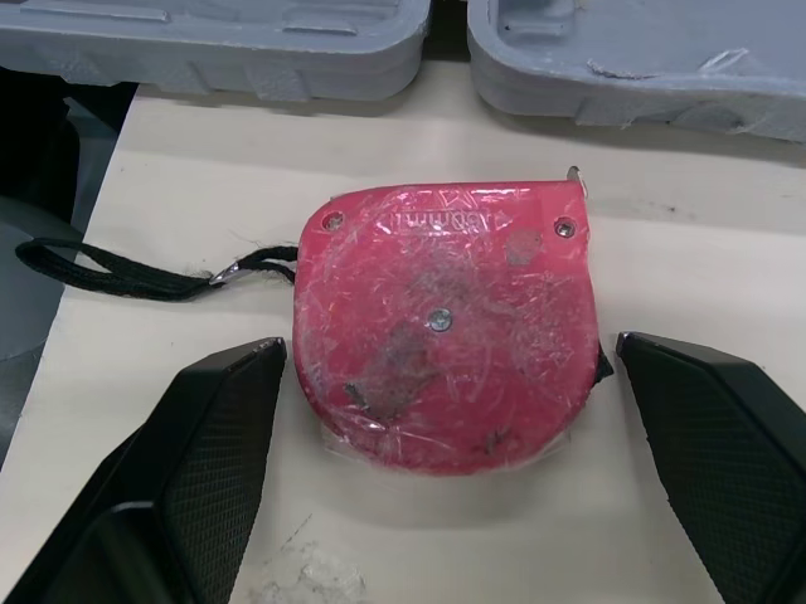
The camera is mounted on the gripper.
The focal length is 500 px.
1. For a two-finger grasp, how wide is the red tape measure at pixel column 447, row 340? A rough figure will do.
0.05 meters.
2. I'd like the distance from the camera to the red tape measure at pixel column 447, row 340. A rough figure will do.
0.09 meters.
